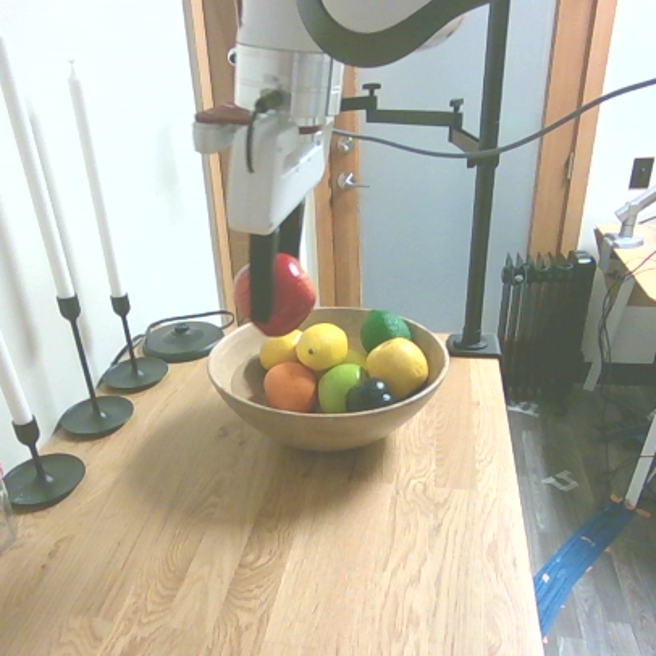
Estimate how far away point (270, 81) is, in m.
0.487
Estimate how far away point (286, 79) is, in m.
0.485
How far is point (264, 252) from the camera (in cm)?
55.4
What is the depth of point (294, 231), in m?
0.624
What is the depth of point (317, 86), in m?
0.492
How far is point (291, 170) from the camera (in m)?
0.521
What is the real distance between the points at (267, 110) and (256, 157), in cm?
3.9
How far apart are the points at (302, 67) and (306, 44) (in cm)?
1.5
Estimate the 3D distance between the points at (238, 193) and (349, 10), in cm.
15.2
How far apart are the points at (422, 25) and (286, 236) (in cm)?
27.7
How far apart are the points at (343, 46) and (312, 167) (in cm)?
20.4
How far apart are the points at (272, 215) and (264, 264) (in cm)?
7.5
